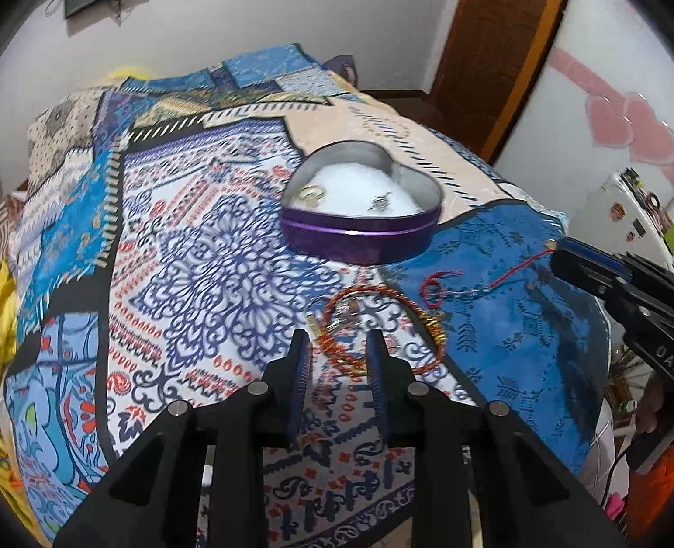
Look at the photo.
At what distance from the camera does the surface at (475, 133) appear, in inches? About 60.0 inches.
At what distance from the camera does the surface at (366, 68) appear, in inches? About 54.8 inches.
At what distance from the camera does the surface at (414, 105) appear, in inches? About 67.0 inches.
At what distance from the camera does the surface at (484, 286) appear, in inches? About 6.0 inches.
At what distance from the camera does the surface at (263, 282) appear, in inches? About 5.8 inches.
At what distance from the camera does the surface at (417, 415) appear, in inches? About 2.6 inches.
